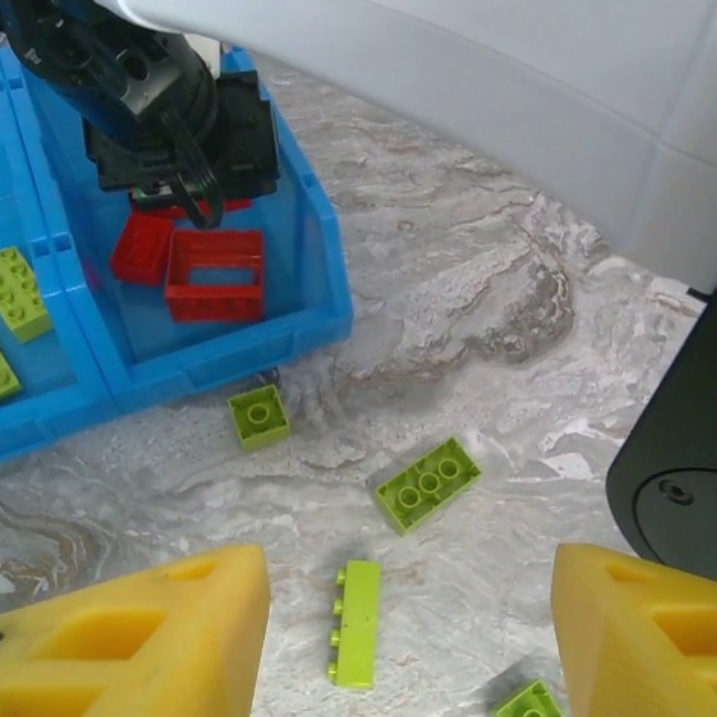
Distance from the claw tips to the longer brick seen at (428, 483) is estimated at 29.5 cm.
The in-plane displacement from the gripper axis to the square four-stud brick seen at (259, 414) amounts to 9.7 cm to the left and 13.2 cm down.
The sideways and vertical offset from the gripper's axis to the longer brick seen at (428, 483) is 1.3 cm to the right and 16.9 cm down.
